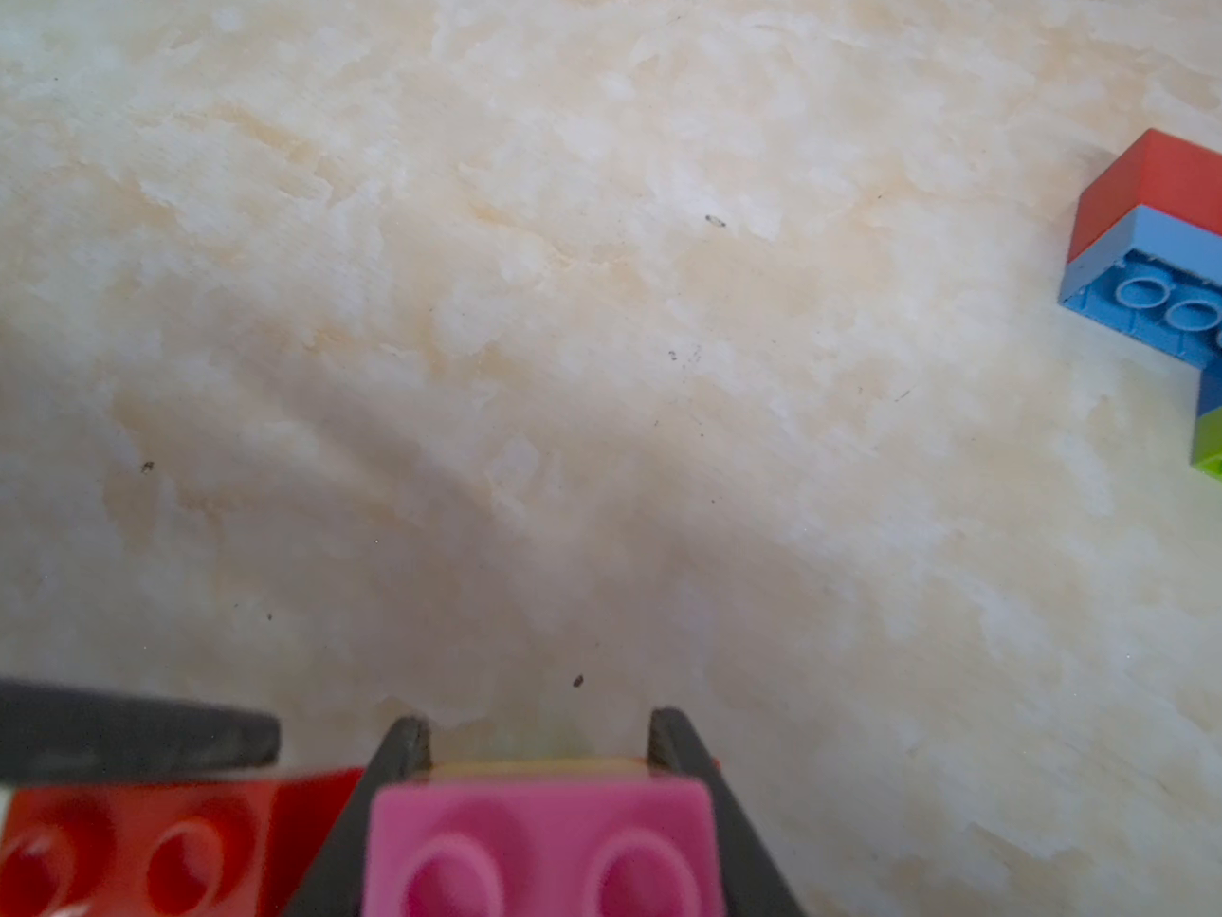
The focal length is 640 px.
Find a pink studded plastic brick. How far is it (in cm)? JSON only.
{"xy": [537, 880], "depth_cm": 5.6}
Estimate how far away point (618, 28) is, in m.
0.287
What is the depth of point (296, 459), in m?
0.195
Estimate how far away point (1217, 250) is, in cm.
20.1
